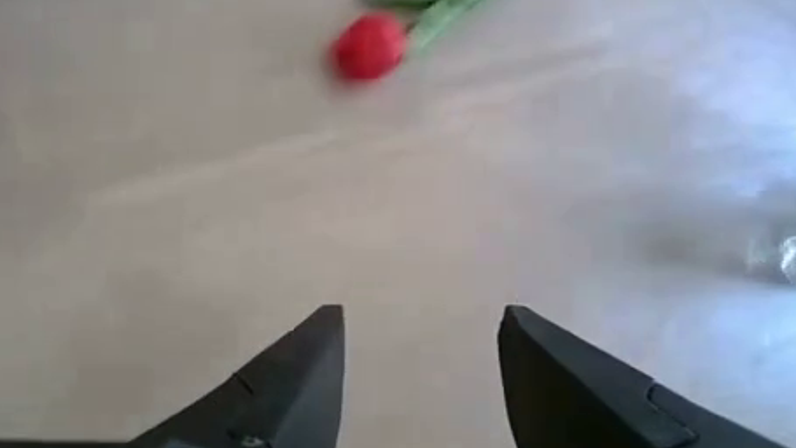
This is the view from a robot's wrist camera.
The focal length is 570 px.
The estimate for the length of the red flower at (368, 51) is 51 mm.
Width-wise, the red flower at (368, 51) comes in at 36 mm.
